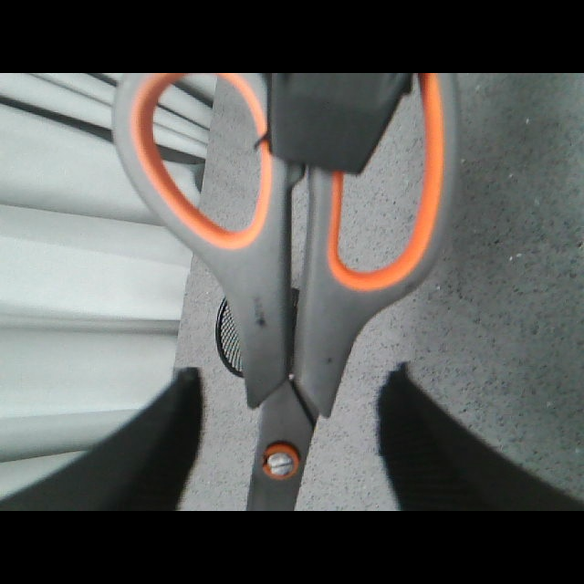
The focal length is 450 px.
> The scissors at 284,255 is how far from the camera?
9.4 cm
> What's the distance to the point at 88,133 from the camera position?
55.0 cm
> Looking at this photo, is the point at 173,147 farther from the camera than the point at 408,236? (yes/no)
yes
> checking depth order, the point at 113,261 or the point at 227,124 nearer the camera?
the point at 113,261
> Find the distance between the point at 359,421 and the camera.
39.5 cm
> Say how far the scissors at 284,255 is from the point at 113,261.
48.0 cm
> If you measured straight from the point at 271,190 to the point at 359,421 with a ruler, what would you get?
34.4 cm
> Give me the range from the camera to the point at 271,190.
9.0 cm
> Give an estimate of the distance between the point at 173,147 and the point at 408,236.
38.6 cm
